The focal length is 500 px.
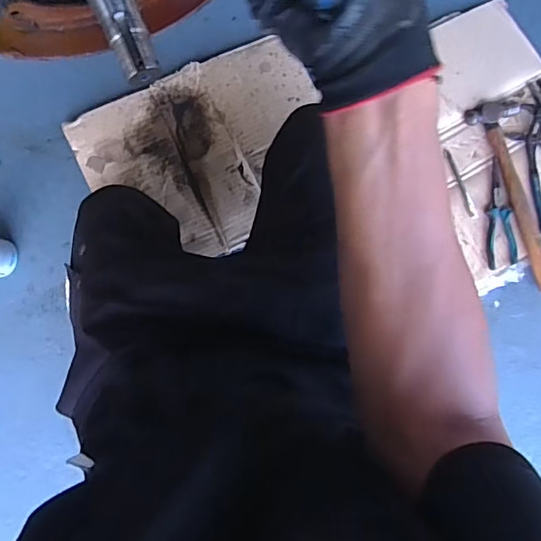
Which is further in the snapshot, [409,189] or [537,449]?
[537,449]

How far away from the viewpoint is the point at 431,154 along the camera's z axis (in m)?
0.287

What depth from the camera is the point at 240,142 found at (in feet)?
2.917

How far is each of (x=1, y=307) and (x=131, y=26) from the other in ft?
2.209

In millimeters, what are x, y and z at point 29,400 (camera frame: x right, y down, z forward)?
(-406, 216, 875)

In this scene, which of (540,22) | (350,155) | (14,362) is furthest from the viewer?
(540,22)

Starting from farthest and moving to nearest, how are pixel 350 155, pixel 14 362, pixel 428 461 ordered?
1. pixel 14 362
2. pixel 428 461
3. pixel 350 155

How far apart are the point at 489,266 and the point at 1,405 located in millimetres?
868

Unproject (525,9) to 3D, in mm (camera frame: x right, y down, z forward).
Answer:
(511, -524, 964)

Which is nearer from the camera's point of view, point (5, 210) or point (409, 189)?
point (409, 189)

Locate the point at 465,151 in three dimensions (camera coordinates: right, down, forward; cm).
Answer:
(35.0, -21.7, 88.6)

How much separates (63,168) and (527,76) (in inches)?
34.04

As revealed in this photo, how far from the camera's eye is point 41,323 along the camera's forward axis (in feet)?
2.911

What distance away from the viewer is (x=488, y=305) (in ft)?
2.986

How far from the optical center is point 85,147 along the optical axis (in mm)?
875

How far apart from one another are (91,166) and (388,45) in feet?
2.406

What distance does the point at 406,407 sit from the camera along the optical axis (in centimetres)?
33.5

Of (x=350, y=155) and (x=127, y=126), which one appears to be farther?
(x=127, y=126)

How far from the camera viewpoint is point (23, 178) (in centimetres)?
88.0

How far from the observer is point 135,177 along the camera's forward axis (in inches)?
35.47

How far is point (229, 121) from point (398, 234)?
661 millimetres

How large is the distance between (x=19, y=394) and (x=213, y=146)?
21.21 inches

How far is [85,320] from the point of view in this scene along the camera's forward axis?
0.613 meters
